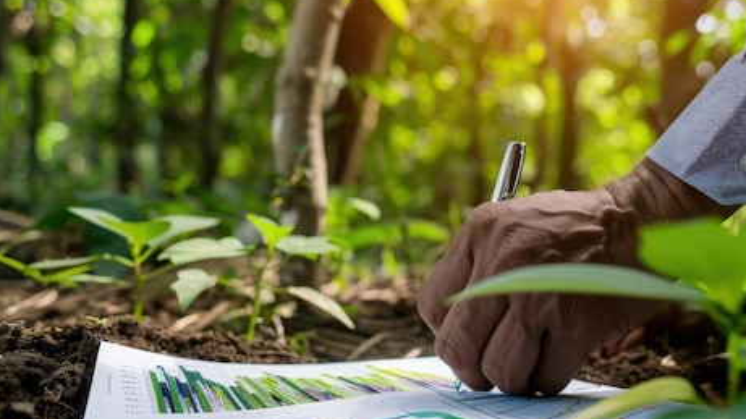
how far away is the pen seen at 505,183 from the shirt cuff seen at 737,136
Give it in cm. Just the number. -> 11.8
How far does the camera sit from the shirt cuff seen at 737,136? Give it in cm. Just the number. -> 53.0
